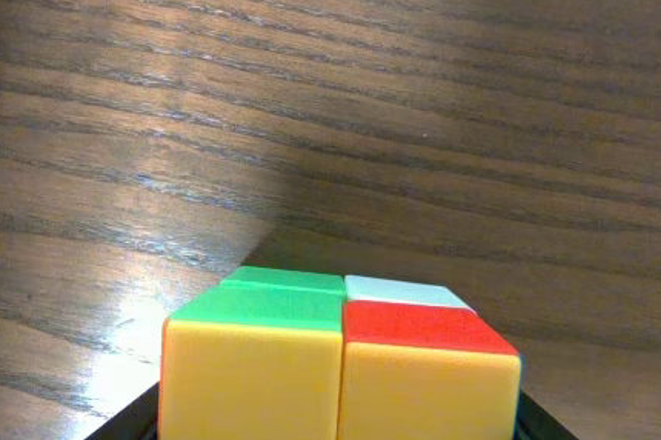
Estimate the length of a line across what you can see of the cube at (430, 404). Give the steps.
Physical size: about 2.4 cm
Opposite edges: (342, 400), (516, 409)
Size in the image = sqrt((516 - 342)^2 + (409 - 400)^2) = 174 px
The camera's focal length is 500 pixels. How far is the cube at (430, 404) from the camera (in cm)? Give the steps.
Distance = focal length * physical size / size in the image = 500 * 2.4 / 174 = 6.9 cm
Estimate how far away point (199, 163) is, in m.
0.116
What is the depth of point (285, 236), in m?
0.117
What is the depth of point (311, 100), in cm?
11.6
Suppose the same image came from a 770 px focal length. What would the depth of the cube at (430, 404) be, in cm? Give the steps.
Distance = focal length * physical size / size in the image = 770 * 2.4 / 174 = 10.6 cm
